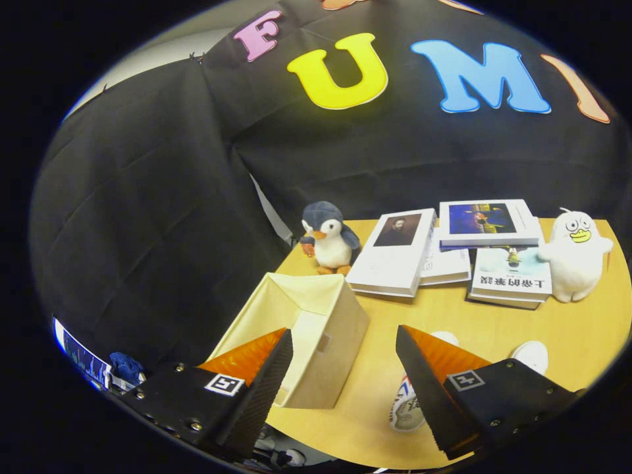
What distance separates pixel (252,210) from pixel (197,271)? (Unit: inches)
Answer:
18.8
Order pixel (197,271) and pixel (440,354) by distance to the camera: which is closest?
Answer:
pixel (440,354)
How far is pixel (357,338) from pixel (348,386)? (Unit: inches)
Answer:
4.7
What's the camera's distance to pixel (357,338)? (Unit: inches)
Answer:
14.9
